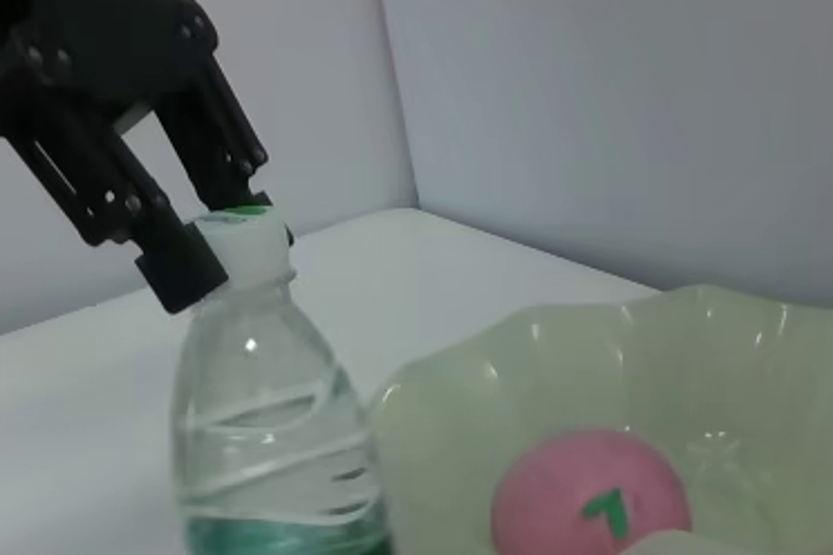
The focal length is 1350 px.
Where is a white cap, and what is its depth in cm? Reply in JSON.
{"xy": [247, 236], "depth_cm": 35.2}
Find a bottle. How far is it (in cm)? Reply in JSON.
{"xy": [278, 471], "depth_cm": 35.7}
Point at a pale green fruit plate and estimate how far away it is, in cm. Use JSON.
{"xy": [775, 403], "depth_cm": 54.5}
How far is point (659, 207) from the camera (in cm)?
74.0
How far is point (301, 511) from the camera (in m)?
0.359
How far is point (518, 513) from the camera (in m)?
0.467
